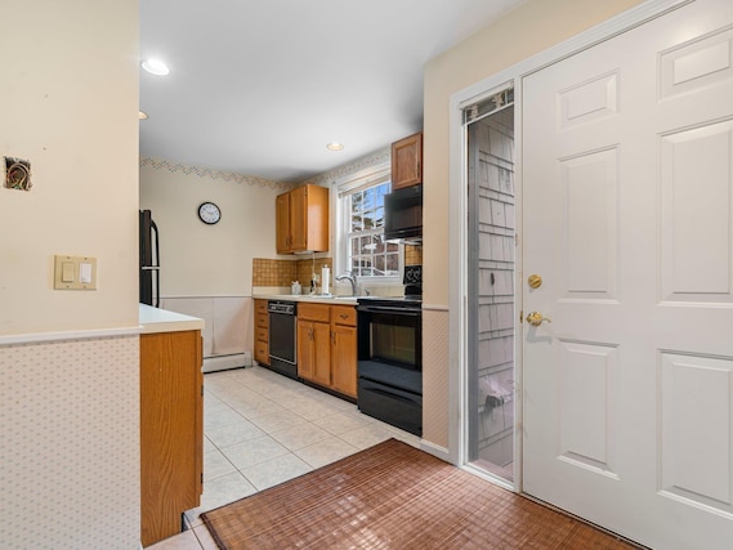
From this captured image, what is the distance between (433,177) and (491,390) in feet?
4.46

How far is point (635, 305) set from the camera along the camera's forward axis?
145cm

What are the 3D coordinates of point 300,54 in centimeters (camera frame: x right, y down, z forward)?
(-40, -133, 211)

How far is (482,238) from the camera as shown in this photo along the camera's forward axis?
2165 millimetres

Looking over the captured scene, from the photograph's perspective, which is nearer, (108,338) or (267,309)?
(108,338)

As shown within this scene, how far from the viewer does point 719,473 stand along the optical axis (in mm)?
1272

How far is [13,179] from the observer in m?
1.08

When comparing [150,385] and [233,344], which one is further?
[233,344]

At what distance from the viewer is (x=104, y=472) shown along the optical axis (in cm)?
125

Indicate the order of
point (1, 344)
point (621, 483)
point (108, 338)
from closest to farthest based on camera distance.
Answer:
point (1, 344) → point (108, 338) → point (621, 483)

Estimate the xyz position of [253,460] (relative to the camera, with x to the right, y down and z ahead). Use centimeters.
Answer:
(-68, 111, 208)

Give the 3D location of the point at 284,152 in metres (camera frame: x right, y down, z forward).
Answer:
(-0.88, -1.30, 3.72)

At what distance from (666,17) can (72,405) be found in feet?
8.45

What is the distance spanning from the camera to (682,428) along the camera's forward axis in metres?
1.35

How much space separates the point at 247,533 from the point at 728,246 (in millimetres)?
2125

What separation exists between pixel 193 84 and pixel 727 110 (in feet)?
9.19

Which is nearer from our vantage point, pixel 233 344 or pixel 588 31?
pixel 588 31

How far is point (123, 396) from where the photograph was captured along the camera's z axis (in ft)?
4.22

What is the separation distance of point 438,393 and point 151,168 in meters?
3.82

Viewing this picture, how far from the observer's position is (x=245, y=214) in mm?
4537

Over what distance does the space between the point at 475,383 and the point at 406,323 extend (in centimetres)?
66

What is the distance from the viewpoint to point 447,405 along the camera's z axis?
211 cm

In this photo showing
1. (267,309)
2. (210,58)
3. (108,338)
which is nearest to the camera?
(108,338)
